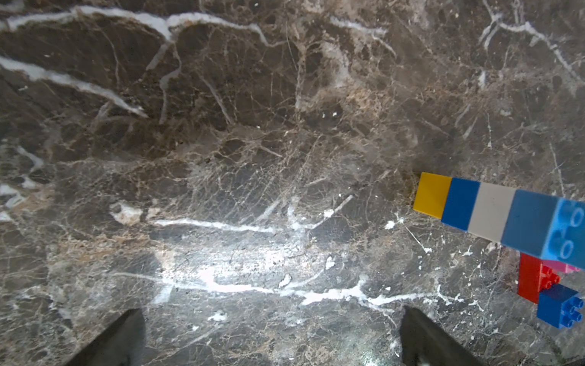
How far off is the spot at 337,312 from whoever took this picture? Maybe 225 millimetres.
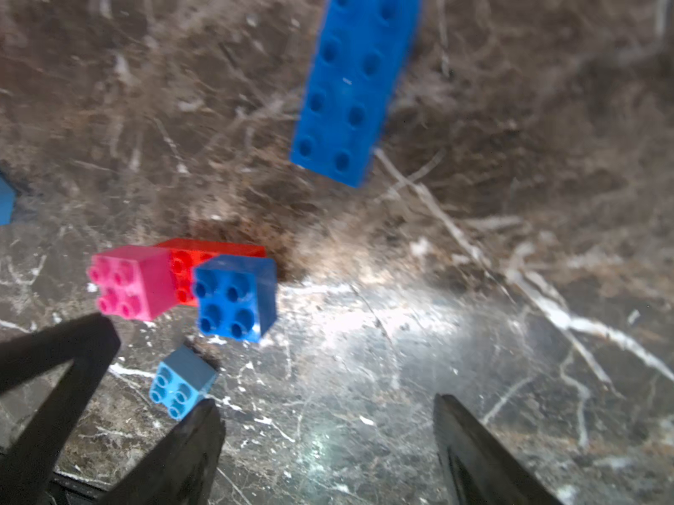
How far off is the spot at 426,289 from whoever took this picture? Maybe 140 millimetres.
